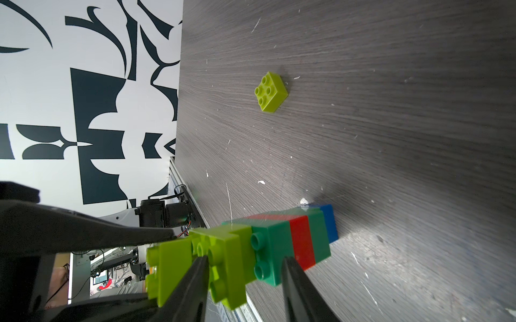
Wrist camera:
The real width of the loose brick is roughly 3.8cm.
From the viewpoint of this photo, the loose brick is 21.3cm away.
